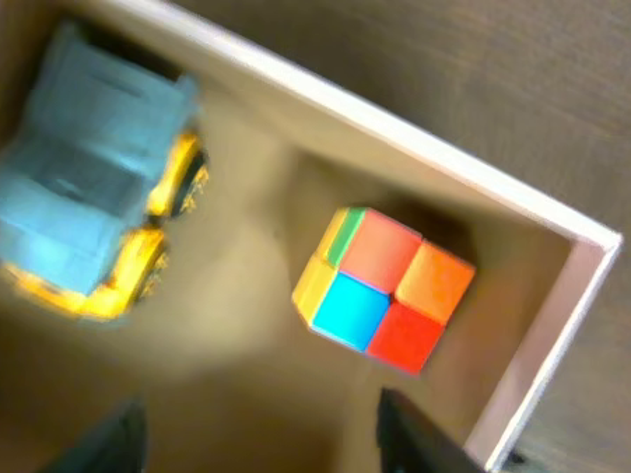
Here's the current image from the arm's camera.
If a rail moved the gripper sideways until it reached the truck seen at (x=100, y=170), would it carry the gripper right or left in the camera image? Left.
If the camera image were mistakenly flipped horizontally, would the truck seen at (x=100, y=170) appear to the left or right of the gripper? Right.
